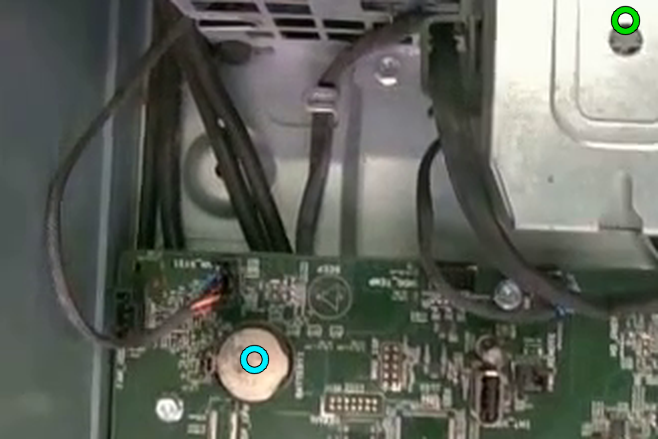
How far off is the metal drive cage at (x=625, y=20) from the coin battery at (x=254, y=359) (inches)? approximately 5.2 inches
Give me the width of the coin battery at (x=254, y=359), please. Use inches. approximately 0.9 inches
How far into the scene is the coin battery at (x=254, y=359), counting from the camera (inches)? approximately 8.6 inches
